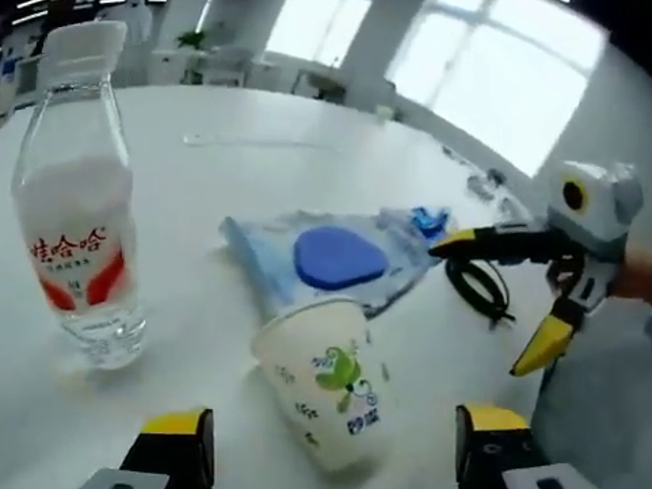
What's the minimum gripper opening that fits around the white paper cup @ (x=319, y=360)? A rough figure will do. 56 millimeters
